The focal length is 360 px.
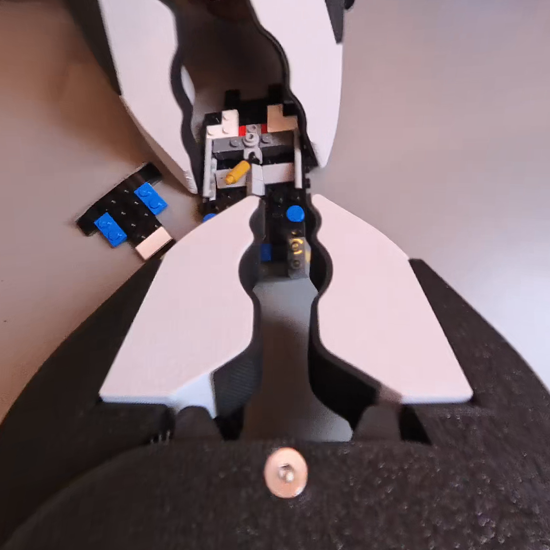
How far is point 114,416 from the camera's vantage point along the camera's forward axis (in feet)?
0.21

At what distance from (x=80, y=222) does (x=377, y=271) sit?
0.505 feet

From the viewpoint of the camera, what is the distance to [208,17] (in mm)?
203

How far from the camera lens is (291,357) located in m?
0.17

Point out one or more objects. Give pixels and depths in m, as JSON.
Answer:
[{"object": "model", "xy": [252, 161], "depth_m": 0.170}, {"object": "dark grey brick", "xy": [296, 250], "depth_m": 0.157}]

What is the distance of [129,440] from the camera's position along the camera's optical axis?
62mm

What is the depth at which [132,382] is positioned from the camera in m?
0.07

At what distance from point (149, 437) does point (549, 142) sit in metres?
0.21

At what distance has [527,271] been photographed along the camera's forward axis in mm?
157

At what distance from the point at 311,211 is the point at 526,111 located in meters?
0.14

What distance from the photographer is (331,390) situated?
7.7 centimetres

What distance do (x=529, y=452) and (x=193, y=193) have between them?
159 mm

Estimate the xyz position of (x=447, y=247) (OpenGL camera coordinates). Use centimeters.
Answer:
(8.0, 1.4, -16.3)

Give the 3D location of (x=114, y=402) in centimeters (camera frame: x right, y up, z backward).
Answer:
(-2.8, -2.1, -6.7)

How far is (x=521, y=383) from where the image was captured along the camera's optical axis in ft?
0.22
